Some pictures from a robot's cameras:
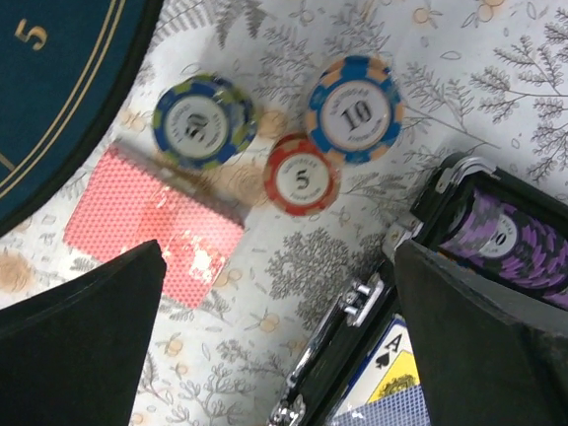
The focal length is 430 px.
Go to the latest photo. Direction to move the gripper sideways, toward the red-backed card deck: left.
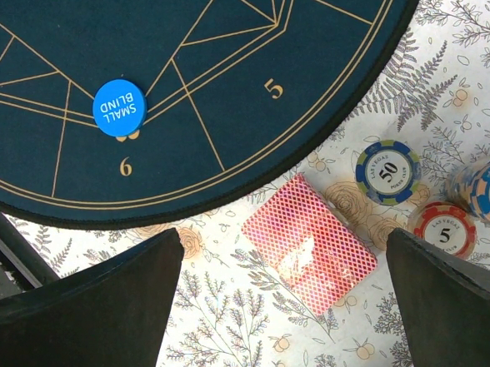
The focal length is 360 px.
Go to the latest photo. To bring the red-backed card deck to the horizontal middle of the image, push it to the left.
